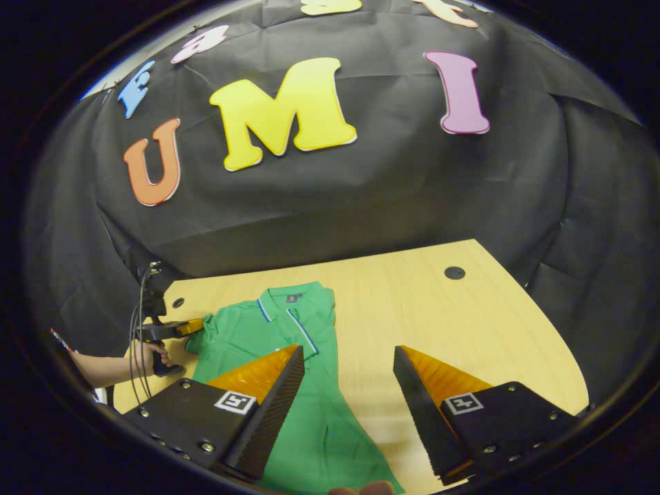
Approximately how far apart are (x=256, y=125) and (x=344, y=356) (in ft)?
2.008

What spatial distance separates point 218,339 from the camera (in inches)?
16.35

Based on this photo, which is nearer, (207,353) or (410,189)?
(207,353)

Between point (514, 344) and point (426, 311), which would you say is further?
point (426, 311)

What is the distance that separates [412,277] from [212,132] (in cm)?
68.5

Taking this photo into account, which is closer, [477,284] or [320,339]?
[320,339]

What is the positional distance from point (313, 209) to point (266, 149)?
21.7 centimetres

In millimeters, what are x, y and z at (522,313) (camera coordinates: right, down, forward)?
(390, 151, 303)

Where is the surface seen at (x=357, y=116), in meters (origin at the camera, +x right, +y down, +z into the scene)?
(0.057, -0.350, 0.433)

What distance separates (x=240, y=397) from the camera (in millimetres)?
67

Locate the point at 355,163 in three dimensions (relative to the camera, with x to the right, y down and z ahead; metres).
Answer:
(0.056, -0.227, 0.492)

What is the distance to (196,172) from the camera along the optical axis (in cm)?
51.3

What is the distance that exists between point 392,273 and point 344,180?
0.946 feet

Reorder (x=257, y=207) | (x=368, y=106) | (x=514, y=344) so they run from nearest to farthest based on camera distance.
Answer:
(x=514, y=344) → (x=368, y=106) → (x=257, y=207)

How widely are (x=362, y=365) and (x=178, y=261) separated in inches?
28.44

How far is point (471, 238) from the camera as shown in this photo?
591mm

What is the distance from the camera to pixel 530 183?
43.6 cm

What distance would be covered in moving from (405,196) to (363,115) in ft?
0.845

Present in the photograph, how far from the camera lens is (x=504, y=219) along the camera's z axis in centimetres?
52.3

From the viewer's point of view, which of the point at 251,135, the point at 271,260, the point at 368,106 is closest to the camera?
the point at 368,106

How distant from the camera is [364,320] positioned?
417 millimetres

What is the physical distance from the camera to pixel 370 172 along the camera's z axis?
0.500 meters

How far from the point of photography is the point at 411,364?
0.109 meters
